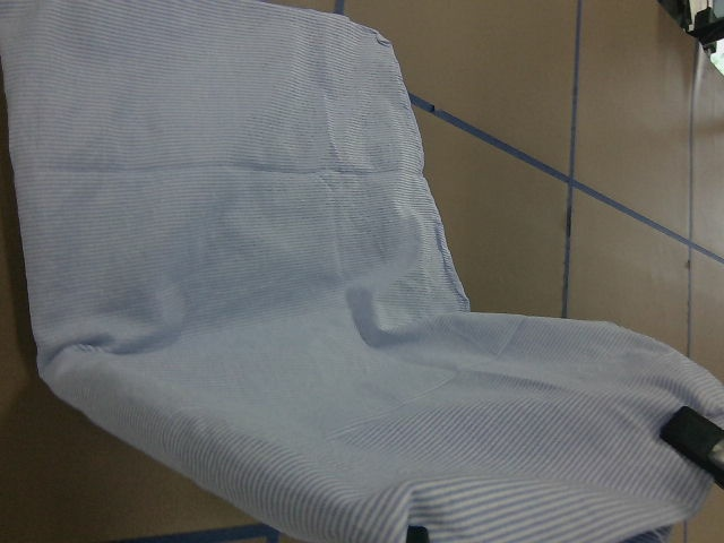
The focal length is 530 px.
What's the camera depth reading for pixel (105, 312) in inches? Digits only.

13.2

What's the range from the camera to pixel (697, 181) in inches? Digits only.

38.6

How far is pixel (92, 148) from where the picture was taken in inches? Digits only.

13.4

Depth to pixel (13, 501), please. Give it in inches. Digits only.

12.1

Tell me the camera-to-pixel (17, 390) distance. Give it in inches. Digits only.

12.3

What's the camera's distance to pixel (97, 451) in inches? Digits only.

13.2

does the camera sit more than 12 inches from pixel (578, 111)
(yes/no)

Yes.

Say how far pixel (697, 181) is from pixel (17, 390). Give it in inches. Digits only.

43.1

